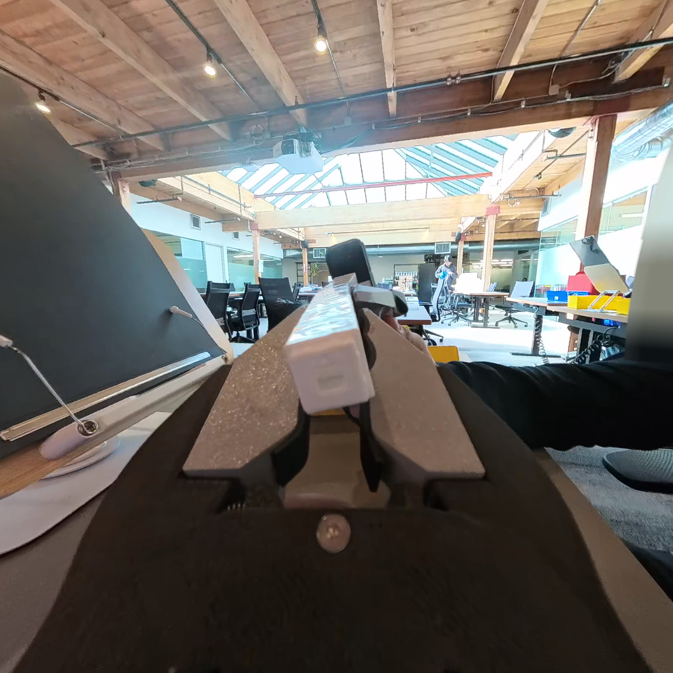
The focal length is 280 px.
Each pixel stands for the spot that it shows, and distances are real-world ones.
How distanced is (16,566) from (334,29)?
414.2cm

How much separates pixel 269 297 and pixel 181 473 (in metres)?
2.376

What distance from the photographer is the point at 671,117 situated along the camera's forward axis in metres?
2.928

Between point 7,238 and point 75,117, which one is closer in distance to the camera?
point 7,238

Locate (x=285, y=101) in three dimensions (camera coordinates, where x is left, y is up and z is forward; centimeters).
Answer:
(62.1, 286.6, 343.8)

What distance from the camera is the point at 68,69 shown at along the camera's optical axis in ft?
10.719

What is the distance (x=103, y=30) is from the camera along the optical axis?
2.530m

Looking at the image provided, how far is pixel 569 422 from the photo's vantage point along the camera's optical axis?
12.84 inches

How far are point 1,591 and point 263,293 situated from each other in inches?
87.05

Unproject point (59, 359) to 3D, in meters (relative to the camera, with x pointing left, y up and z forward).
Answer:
(0.211, -0.017, 0.215)

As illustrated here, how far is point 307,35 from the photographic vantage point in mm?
2870

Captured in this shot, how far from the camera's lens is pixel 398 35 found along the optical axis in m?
2.881

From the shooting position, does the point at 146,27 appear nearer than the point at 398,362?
No

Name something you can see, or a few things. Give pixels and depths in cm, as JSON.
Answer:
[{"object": "black sleeve", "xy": [553, 400], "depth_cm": 33.1}]

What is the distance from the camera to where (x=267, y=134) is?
4.253 metres

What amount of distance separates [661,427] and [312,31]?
13.362 ft

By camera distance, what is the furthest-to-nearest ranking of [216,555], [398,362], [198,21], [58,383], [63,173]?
1. [198,21]
2. [63,173]
3. [58,383]
4. [398,362]
5. [216,555]

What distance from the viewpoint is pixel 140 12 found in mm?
2610
